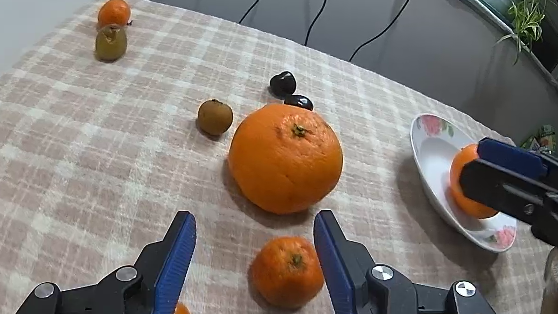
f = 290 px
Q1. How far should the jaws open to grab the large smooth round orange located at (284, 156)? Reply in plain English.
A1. The large smooth round orange located at (284, 156) is approximately 68 millimeters in width.

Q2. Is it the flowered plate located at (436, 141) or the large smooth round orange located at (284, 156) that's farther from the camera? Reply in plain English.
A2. Between the flowered plate located at (436, 141) and the large smooth round orange located at (284, 156), the greater distance from the camera belongs to the flowered plate.

